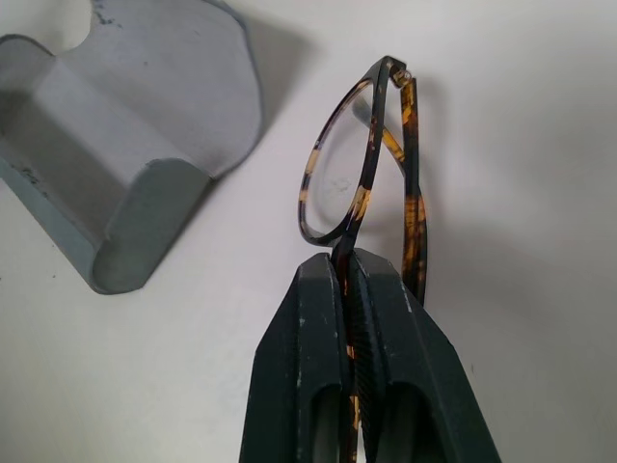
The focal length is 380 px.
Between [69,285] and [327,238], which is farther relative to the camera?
[69,285]

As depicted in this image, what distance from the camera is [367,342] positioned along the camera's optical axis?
0.07 meters

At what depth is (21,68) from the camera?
20.8 cm

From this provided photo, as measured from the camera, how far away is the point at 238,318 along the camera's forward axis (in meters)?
0.13

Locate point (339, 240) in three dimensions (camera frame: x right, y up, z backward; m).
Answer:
(0.009, -0.003, -0.096)

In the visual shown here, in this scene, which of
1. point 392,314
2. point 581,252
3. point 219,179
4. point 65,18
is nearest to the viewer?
point 392,314

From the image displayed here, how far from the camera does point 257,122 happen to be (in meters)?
0.15

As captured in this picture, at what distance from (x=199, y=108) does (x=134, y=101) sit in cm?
4.0

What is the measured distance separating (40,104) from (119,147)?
70mm

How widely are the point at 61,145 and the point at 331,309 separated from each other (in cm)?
18.1

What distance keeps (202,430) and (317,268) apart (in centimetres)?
7.5

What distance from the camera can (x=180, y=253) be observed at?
144 mm

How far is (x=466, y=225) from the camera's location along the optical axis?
112 mm

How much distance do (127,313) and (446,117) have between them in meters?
0.14

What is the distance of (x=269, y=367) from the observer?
0.06 m

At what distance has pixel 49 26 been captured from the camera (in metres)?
0.23

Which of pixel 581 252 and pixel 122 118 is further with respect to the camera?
pixel 122 118

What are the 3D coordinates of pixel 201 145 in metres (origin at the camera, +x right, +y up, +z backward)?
(-0.042, 0.035, -0.157)

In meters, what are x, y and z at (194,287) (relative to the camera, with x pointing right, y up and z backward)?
(-0.039, -0.021, -0.137)

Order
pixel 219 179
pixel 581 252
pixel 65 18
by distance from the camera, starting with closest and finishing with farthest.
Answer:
pixel 581 252, pixel 219 179, pixel 65 18

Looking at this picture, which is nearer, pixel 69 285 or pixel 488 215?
pixel 488 215

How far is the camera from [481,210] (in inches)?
4.44

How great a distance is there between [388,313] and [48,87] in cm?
22.7
